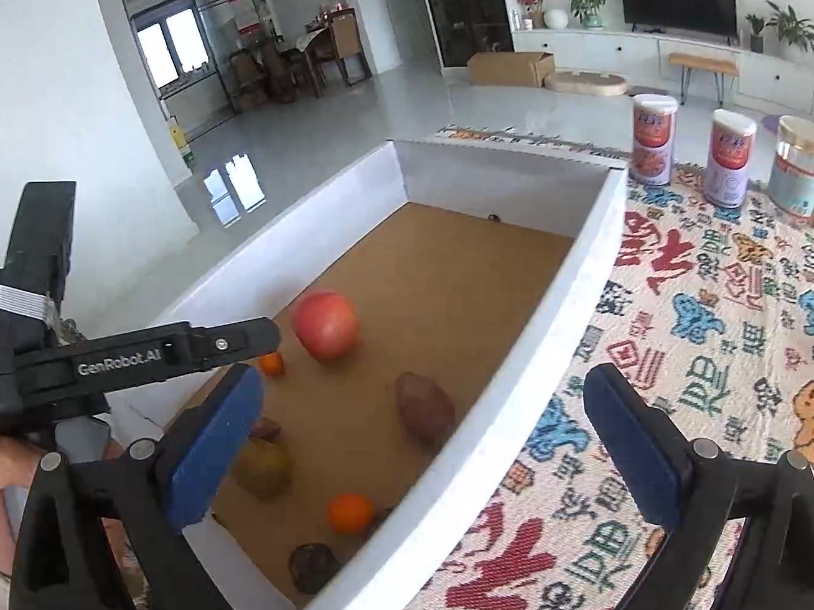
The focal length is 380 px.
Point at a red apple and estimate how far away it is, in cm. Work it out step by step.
Pixel: (323, 321)
Opposite edges: (306, 295), (346, 351)
Size in the image = sqrt((346 - 306)**2 + (351 - 295)**2) = 69 px
True size ~ 6.2 cm
Distance from the camera = focal length * true size / size in the image = 380 * 6.2 / 69 = 34.1 cm
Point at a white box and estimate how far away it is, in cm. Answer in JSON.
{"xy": [541, 189], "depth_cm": 39.9}
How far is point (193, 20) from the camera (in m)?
3.70
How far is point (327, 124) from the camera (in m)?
2.97
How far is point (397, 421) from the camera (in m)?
0.28
